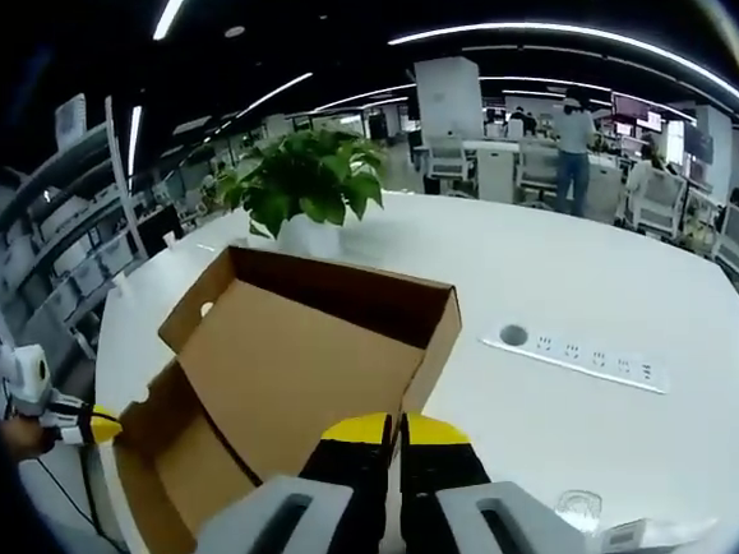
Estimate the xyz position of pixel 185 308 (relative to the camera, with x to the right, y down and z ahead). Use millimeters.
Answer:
(-226, 35, 273)

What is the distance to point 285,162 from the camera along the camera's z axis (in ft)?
1.48

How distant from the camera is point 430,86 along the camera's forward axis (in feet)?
14.49

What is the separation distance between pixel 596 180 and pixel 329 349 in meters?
3.03

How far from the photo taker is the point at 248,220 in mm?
1169

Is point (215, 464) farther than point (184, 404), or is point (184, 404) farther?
point (184, 404)

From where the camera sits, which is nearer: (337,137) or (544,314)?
(544,314)

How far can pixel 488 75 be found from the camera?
425.0 centimetres

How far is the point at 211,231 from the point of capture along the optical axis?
1.20 metres

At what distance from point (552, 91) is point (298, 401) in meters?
6.64

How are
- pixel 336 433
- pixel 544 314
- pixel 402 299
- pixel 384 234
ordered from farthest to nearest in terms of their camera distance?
pixel 384 234
pixel 544 314
pixel 402 299
pixel 336 433

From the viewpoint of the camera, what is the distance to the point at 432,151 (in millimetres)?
2995

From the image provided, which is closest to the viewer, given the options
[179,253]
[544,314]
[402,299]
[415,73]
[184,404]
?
[402,299]

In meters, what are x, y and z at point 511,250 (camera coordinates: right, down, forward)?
(0.299, -0.058, 0.515)

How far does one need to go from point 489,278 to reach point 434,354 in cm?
35.9

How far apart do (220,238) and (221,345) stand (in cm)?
96.8

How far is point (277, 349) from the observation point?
207 millimetres

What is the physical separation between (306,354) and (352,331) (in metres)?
0.04

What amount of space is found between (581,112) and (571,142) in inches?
12.72

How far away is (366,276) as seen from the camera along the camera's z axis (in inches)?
7.04

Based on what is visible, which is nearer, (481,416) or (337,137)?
(481,416)

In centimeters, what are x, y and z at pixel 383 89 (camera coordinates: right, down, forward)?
(19.9, -412.0, 490.1)

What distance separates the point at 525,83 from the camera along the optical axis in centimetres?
396.8
